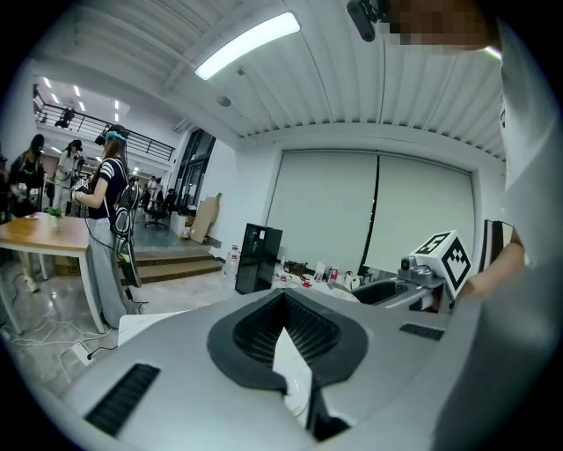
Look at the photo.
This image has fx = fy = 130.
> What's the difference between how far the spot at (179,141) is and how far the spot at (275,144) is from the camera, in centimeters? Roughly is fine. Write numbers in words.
Two hundred seventy-seven centimetres
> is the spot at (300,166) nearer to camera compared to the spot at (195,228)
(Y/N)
Y
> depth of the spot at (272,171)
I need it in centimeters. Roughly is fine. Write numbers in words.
Two hundred forty-six centimetres
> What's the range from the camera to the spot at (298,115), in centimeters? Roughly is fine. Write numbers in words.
One hundred eighty-eight centimetres
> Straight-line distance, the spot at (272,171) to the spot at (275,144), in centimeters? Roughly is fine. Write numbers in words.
Sixty-two centimetres
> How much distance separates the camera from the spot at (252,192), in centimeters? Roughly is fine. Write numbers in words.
Two hundred sixty-one centimetres
